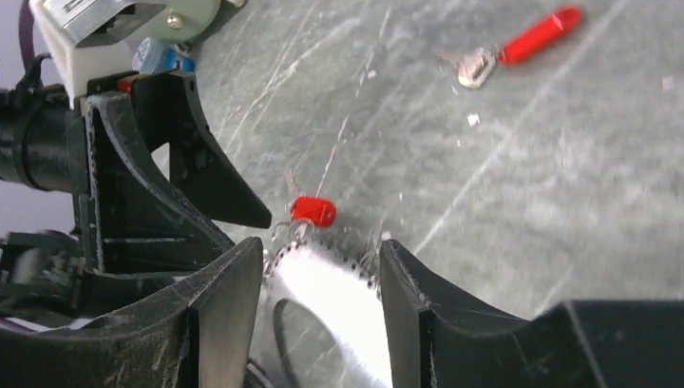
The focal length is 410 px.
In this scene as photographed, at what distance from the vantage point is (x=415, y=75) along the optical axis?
0.31 m

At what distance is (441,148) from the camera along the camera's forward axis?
273 mm

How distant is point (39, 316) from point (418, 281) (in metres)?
0.44

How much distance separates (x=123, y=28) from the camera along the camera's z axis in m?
0.22

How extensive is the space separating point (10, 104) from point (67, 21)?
0.256 feet

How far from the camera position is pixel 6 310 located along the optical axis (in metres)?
0.38

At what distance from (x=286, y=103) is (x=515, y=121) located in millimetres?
242

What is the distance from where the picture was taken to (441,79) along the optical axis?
292 millimetres

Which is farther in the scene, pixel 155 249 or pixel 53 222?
pixel 53 222

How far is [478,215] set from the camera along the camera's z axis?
242 mm

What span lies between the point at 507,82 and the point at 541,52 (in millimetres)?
24

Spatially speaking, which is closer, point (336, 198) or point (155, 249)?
point (155, 249)

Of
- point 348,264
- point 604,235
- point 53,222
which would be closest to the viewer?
point 604,235

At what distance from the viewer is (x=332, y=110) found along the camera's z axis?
36.4 cm

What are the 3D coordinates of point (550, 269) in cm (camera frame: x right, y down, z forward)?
(10.4, 3.8, 20.6)

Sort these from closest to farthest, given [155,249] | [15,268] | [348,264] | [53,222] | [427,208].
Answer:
1. [155,249]
2. [427,208]
3. [348,264]
4. [15,268]
5. [53,222]

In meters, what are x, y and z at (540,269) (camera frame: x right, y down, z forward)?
(0.101, 0.038, 0.210)

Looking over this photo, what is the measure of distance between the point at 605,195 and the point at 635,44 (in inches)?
3.24

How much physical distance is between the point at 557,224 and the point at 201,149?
224mm

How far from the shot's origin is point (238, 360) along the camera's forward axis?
0.365 feet

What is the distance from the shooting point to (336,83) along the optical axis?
0.37m

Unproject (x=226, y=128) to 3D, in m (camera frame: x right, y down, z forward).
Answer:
(-0.138, -0.078, 0.490)

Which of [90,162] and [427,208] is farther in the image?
[427,208]
